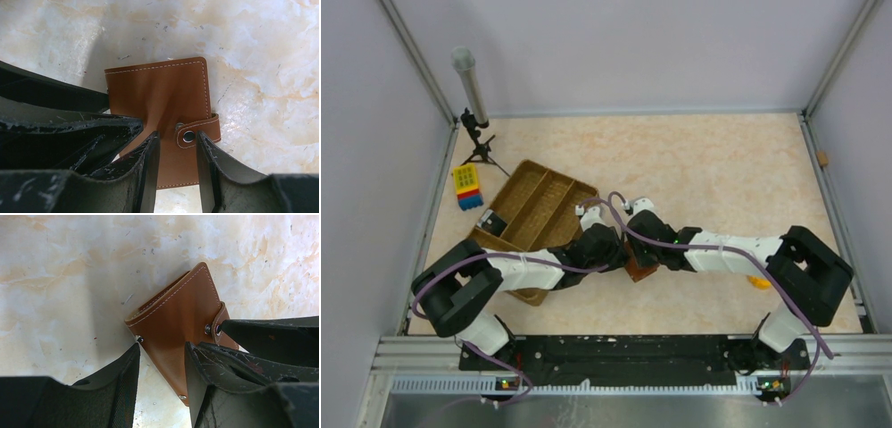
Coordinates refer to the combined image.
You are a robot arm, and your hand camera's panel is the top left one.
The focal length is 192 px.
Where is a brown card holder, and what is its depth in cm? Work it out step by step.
Pixel: (159, 88)
Edges: (157, 62), (175, 187)
Size in pixels = √((175 − 157)² + (187 − 62)²) = 126 px
Physical size ≈ 10.2 cm
Depth = focal length × physical size / size in pixels = 192 × 10.2 / 126 = 15.5 cm
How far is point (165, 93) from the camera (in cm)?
14.4
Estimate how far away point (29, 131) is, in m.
0.066
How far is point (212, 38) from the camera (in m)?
0.150
